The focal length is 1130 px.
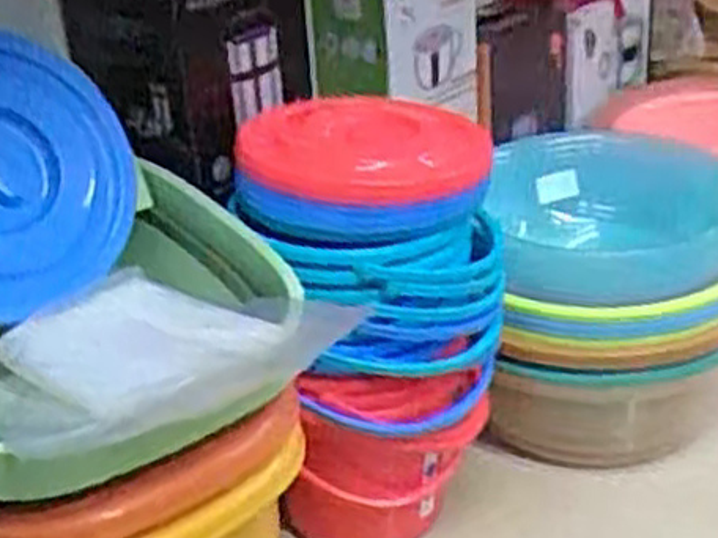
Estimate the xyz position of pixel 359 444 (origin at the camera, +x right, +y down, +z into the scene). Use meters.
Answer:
(0.001, 0.161, 1.029)

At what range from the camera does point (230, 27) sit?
104.5cm

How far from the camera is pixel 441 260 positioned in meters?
0.999

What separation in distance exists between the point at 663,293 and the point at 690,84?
0.559 m

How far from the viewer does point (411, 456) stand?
1.054 m

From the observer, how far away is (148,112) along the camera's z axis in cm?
112.1

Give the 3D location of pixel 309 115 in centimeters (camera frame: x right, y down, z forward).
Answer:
(-4.5, -13.9, 102.9)

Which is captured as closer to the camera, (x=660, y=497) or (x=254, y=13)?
(x=254, y=13)

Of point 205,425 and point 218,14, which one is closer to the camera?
point 205,425

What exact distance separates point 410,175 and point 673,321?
34.0 centimetres

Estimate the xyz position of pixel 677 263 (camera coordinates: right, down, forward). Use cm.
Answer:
(33.3, -0.5, 119.7)

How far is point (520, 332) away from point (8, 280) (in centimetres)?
53.1

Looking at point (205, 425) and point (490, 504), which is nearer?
point (205, 425)

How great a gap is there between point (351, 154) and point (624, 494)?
538mm

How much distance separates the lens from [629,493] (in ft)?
4.190

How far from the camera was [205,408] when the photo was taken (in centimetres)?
75.3

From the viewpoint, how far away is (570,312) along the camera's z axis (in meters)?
1.183

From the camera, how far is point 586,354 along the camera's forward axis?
1.182 meters

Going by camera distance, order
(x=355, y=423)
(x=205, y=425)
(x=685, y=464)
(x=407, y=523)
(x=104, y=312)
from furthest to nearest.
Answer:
(x=685, y=464) > (x=407, y=523) > (x=355, y=423) > (x=104, y=312) > (x=205, y=425)

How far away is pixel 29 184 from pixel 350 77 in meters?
0.493

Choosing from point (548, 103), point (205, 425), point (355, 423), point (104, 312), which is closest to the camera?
point (205, 425)

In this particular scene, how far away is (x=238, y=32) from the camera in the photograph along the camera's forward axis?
1.055 metres

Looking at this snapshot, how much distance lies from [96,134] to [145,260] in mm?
135
